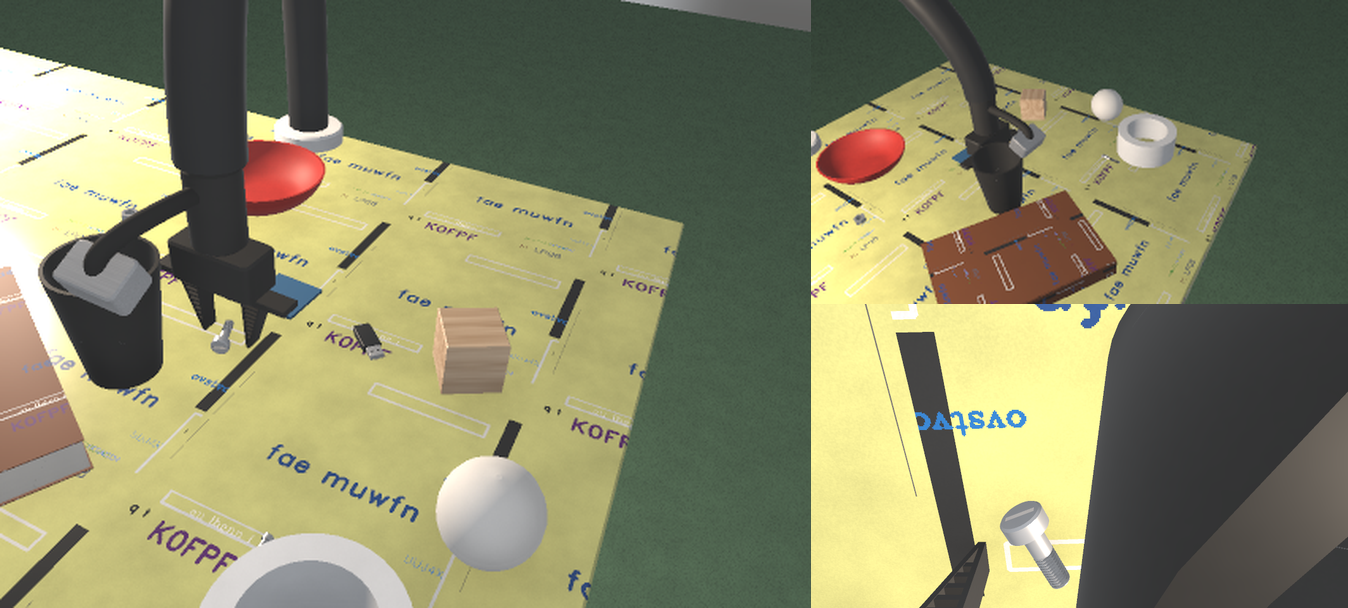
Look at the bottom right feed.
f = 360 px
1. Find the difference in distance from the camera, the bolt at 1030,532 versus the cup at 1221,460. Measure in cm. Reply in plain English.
Around 10.3 centimetres, I think.
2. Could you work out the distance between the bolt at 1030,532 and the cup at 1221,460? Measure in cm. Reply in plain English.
~10.7 centimetres
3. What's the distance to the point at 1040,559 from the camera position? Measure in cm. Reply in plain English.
12.2 centimetres or so.
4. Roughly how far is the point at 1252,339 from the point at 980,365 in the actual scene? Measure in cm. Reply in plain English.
10.0 centimetres
